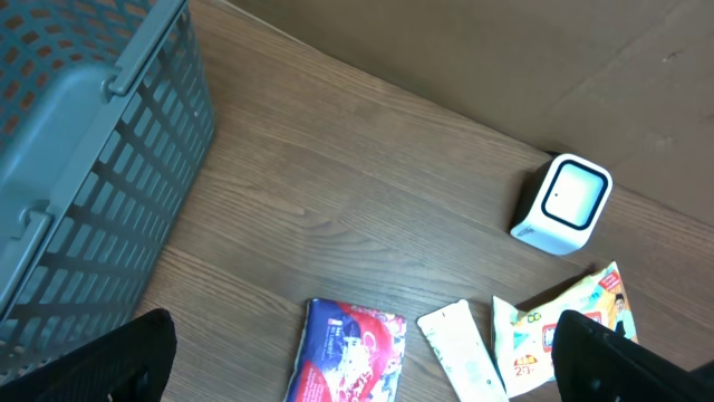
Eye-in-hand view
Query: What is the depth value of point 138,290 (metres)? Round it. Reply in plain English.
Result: The camera is separated from point 138,290 by 0.43 m.
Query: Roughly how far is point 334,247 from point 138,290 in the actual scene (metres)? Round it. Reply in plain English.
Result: Point 334,247 and point 138,290 are 0.25 m apart.
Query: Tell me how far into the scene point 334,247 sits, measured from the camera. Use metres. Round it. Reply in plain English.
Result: Point 334,247 has a depth from the camera of 0.51 m.
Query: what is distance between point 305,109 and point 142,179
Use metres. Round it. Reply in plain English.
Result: distance from point 305,109 to point 142,179 is roughly 0.29 m
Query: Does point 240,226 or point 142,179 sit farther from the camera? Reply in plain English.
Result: Out of point 240,226 and point 142,179, the one further from the camera is point 240,226.
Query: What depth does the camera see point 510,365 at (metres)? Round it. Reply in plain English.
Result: From the viewpoint of this photo, point 510,365 is 0.48 m away.
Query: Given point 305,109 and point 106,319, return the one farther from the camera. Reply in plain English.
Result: Seen from the camera, of point 305,109 and point 106,319 the further one is point 305,109.
